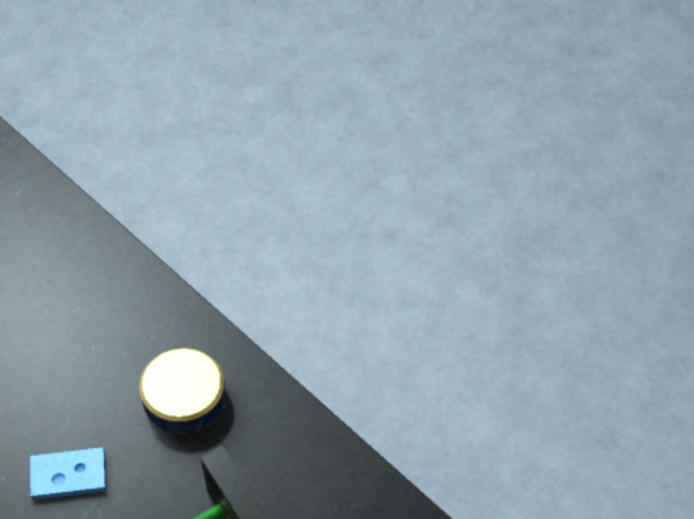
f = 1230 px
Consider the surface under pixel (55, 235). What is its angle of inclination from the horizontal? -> 0°
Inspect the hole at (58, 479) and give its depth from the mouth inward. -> 4 millimeters
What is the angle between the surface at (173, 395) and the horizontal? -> 0°
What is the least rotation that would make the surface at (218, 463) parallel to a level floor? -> 0°
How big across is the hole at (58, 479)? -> 14 millimeters
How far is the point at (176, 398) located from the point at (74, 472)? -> 123 millimeters
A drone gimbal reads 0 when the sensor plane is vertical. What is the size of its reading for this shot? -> 54°
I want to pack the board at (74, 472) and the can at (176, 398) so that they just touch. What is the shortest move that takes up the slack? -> 55 millimeters
